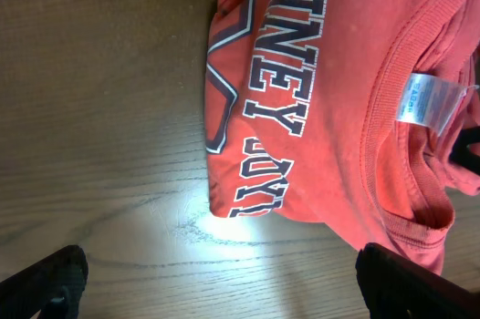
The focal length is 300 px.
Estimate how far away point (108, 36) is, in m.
0.229
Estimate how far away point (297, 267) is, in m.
0.302
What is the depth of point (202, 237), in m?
0.284
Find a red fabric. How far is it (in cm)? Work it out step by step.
Position in the image: (355, 171)
Edges: (205, 123), (458, 131)
Apparent size = √((458 - 205)² + (131 - 123)²) = 253 px
True size ≈ 16.9 cm
Depth = focal length × true size / apparent size = 300 × 16.9 / 253 = 20.0 cm
